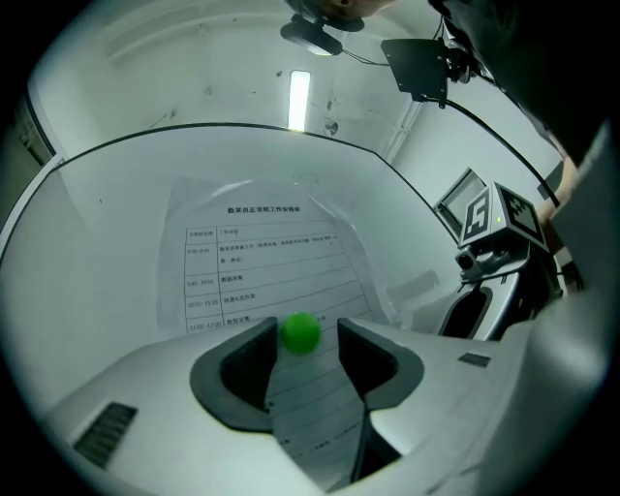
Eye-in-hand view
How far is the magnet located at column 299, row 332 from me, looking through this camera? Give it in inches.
3.5 in.
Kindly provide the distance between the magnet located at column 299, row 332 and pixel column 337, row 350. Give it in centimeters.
3.8 cm.
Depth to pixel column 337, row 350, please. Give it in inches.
3.9 in.
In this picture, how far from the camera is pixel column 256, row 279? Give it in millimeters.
108 mm.
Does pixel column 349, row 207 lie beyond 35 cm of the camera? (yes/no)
No.
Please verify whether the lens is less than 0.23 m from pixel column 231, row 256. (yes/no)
Yes.
